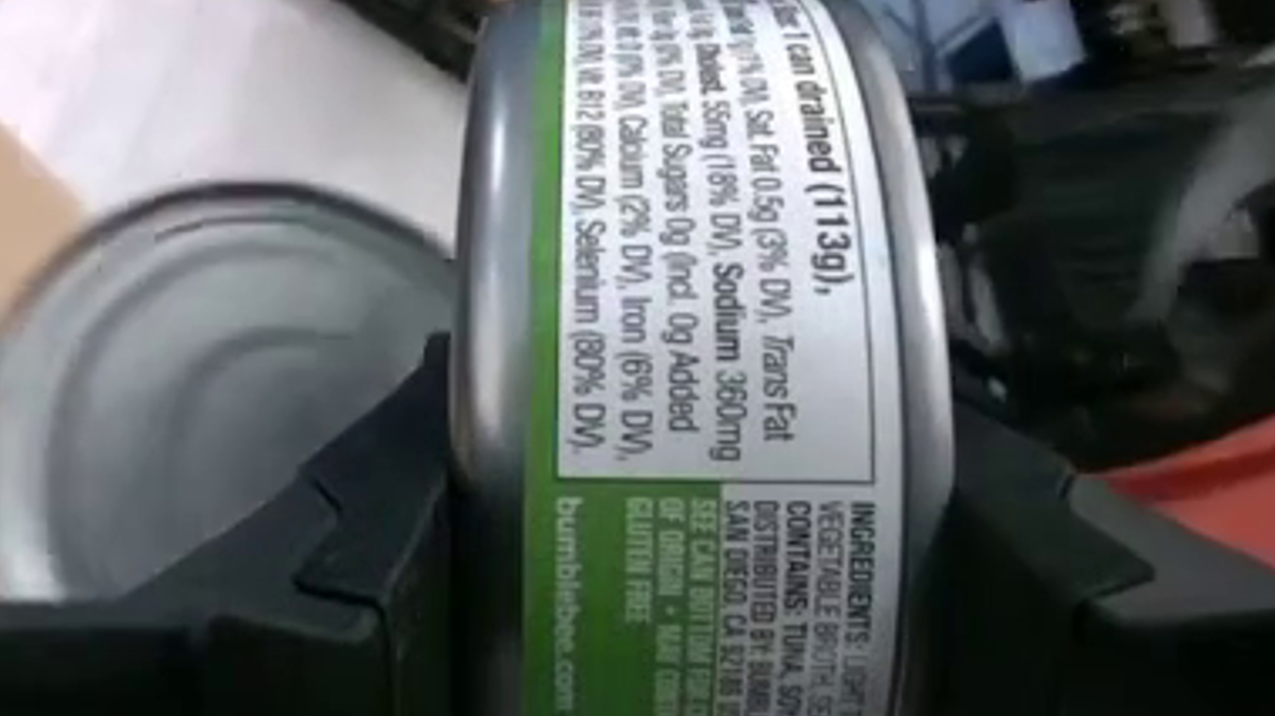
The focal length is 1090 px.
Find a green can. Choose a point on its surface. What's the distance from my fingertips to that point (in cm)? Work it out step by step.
Where the fingertips would meet: at (642, 393), depth: about 11.0 cm
Green can: at (701, 415), depth: about 7.6 cm
Ahead = object depth - fingertip depth = 7.6 - 11.0 = -3.4 cm
Right of the fingertips: about 0.1 cm
Down from the fingertips: about -0.4 cm
Distance = sqrt(ahead^2 + right^2 + down^2) = sqrt((-3.4)^2 + 0.1^2 + (-0.4)^2) = 3.4 cm
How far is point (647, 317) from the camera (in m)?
0.078
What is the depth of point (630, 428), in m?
0.076
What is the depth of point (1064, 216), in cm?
18.9
